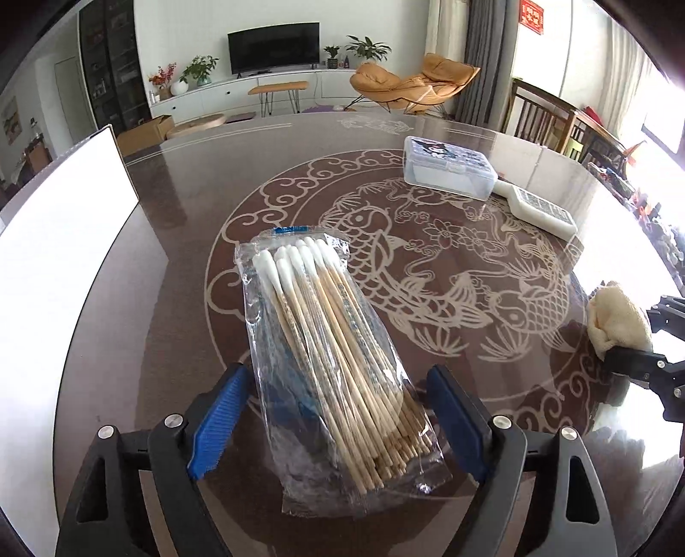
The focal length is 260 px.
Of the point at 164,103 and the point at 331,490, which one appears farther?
the point at 164,103

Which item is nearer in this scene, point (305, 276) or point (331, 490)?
point (331, 490)

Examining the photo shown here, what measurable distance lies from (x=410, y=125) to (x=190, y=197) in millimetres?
343

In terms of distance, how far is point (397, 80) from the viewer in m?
1.43

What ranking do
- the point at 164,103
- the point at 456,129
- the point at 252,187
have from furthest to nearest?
the point at 164,103
the point at 456,129
the point at 252,187

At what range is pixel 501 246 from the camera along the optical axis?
17.7 centimetres

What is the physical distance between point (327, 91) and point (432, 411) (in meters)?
2.77

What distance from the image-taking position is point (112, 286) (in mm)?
149

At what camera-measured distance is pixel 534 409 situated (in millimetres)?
103

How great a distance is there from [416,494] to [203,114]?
9.696 feet

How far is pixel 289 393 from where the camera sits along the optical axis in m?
0.10

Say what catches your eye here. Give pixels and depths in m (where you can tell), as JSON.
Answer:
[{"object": "white container", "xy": [56, 257]}, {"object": "mitt", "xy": [617, 317]}, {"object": "dark round table", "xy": [180, 300], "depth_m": 0.143}]

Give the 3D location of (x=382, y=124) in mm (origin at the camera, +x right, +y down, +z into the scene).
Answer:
(71, -265, 339)

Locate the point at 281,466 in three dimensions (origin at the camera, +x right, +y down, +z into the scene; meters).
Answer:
(-0.022, 0.070, 0.091)

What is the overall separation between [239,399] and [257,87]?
8.167ft

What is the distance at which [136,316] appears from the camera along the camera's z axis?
0.442ft

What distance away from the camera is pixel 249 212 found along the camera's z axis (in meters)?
0.19

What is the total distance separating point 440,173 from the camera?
0.21 metres
